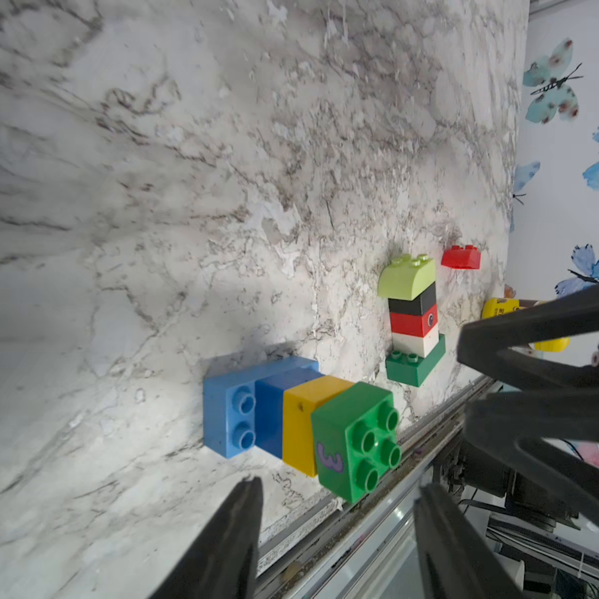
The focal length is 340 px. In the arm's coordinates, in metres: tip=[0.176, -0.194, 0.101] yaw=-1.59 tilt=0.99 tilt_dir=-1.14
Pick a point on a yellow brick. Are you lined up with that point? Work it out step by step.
Yellow brick: at (313, 394)
Where the gripper would land if it went straight down: (167, 414)
Error right in the image ≈ 0.036 m
Error up in the image ≈ 0.009 m
Image right, in the arm's axes = (cos(yaw), sin(yaw)) = (cos(-1.59), sin(-1.59)) = (-0.019, -1.000)
Image up, in the arm's axes = (-sin(yaw), cos(yaw)) = (1.000, -0.019)
Move = error right × image right + error up × image up = 0.036 × (-0.019, -1.000) + 0.009 × (1.000, -0.019) = (0.008, -0.036) m
New position = tip + move = (0.176, -0.194) + (0.008, -0.036) = (0.184, -0.230) m
Distance to move = √(0.008² + (-0.036)²) = 0.037 m
Lined up (within 0.02 m)? 0.037 ≥ 0.02, so no
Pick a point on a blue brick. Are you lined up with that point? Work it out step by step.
Blue brick: at (229, 390)
Where the gripper would land if it went straight down: (167, 414)
Error right in the image ≈ 0.019 m
Error up in the image ≈ 0.008 m
Image right, in the arm's axes = (cos(yaw), sin(yaw)) = (cos(-1.59), sin(-1.59)) = (-0.019, -1.000)
Image up, in the arm's axes = (-sin(yaw), cos(yaw)) = (1.000, -0.019)
Move = error right × image right + error up × image up = 0.019 × (-0.019, -1.000) + 0.008 × (1.000, -0.019) = (0.008, -0.019) m
New position = tip + move = (0.176, -0.194) + (0.008, -0.019) = (0.184, -0.213) m
Distance to move = √(0.008² + (-0.019)²) = 0.021 m
Lined up (within 0.02 m)? 0.021 ≥ 0.02, so no
